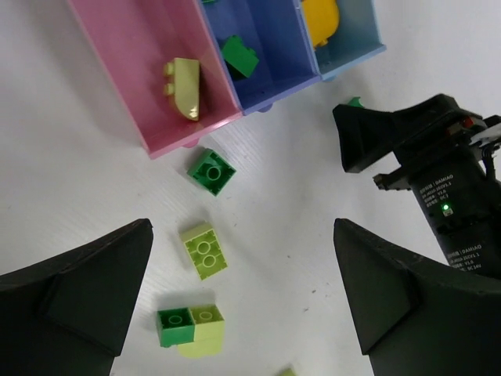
the green brick at <174, 323> along-axis offset from the gripper tips:
8 mm
the yellow lego at <183, 70> axial distance ahead of gripper:
143 mm
the green lego at <211, 171> from gripper fingertips:
148 mm
fingertip-to-yellow lego at <183, 70> lateral offset:
left 48 mm
